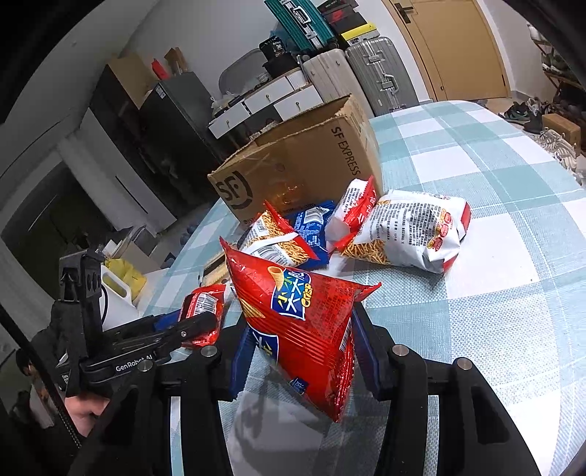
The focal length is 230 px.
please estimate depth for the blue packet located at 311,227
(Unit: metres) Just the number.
0.213
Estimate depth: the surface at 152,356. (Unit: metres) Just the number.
0.132
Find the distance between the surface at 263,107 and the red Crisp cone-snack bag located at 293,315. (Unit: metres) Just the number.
1.845
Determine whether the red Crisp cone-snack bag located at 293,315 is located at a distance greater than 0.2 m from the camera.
no
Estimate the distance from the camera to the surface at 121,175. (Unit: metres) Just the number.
2.179
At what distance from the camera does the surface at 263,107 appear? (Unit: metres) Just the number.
1.477
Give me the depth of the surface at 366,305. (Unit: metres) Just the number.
0.157
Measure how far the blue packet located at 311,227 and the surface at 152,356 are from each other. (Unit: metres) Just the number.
0.183
